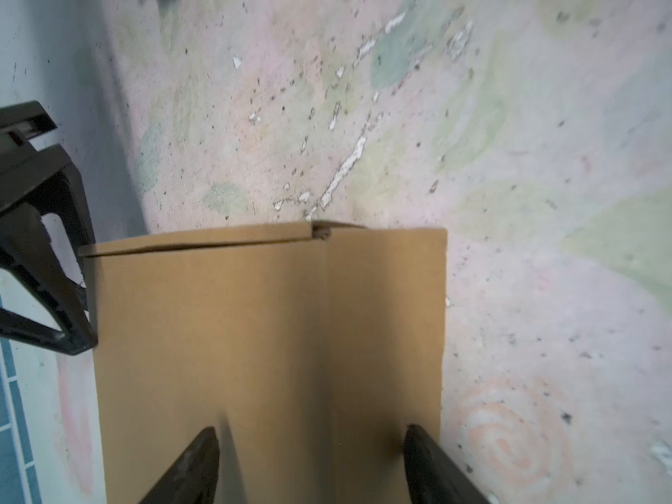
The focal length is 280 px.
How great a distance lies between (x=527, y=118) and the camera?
0.335ft

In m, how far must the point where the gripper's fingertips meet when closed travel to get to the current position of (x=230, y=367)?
0.034

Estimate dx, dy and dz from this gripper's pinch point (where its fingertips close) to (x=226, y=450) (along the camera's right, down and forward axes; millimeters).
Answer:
(-29, 7, 2)

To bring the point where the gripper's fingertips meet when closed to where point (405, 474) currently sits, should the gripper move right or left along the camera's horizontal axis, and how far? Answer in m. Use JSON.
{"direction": "right", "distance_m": 0.032}

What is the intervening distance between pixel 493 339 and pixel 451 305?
17 millimetres

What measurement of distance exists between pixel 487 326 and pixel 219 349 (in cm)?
9.6

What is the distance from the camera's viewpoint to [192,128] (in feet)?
0.565

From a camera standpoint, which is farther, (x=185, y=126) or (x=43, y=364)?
(x=43, y=364)

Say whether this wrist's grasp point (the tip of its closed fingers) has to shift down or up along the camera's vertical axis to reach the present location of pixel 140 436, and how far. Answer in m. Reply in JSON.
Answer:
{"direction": "down", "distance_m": 0.022}

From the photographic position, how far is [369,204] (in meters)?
0.125

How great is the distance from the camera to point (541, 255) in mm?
101

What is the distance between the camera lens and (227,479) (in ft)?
0.298

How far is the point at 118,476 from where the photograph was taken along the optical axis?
131 mm

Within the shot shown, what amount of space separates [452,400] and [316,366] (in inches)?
2.66

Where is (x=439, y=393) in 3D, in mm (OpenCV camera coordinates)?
(40, 53, 112)

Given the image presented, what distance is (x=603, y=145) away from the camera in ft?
0.311

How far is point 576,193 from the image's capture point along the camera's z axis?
9.7 centimetres

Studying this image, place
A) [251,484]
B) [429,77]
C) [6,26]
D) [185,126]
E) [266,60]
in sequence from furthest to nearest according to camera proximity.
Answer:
1. [6,26]
2. [185,126]
3. [266,60]
4. [429,77]
5. [251,484]

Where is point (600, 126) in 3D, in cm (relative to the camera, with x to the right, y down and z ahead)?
(7.7, -3.4, 9.5)

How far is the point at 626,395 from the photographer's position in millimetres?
92

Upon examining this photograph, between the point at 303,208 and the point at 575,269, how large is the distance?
0.104 metres

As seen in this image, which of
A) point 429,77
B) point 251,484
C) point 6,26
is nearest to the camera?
point 251,484

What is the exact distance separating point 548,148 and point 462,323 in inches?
2.36

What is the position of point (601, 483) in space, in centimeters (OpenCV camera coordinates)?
(8.5, 6.9, 9.4)

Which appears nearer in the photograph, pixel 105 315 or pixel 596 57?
pixel 596 57

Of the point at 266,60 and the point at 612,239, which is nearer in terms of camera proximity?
the point at 612,239

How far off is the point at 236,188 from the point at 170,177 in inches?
2.40
